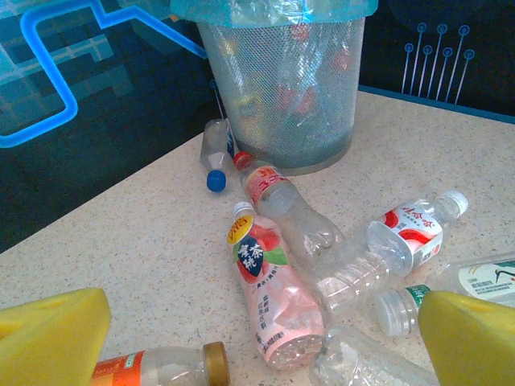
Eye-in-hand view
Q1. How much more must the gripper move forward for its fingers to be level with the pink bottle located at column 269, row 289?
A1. Still 16.2 centimeters.

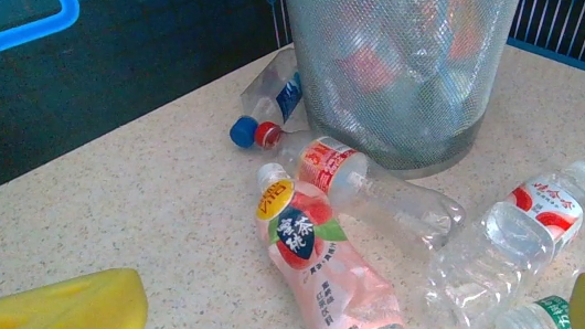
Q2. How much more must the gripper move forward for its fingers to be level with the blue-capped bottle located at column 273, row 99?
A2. Still 41.0 centimeters.

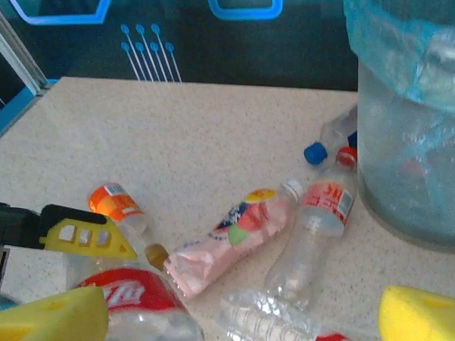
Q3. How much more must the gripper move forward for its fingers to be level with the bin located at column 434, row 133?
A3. Still 22.4 centimeters.

